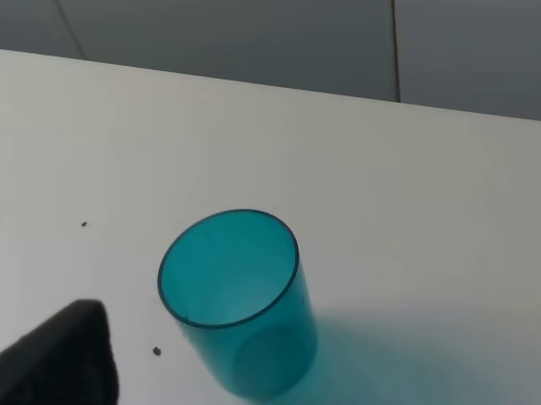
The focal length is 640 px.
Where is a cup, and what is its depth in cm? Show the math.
Pixel: (231, 279)
Opposite edges: (195, 223), (303, 375)
Size in pixels = sqrt((303 - 195)**2 + (375 - 223)**2) = 186 px
Actual size ~ 11.0 cm
Depth = focal length * actual size / size in pixels = 640 * 11.0 / 186 = 37.8 cm
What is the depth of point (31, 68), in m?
0.586
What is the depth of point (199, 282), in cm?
36.3
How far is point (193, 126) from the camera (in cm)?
52.0
